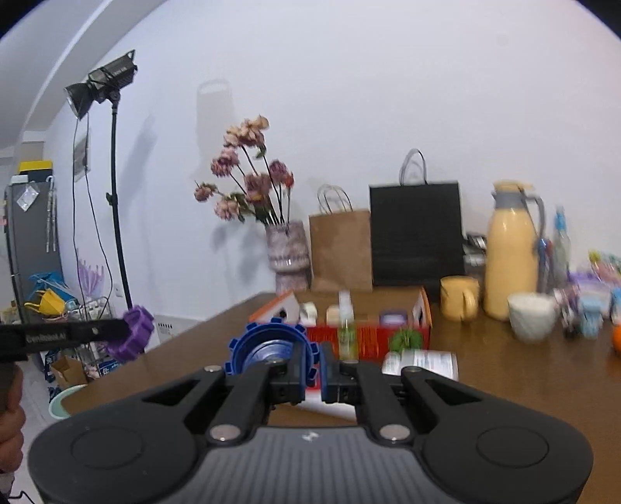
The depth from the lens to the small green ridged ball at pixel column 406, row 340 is 44.7 cm.
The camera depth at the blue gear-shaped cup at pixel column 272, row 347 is 13.7 cm.
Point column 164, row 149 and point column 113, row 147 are 34.5 cm apart.
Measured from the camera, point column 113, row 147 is 82.8 cm away.
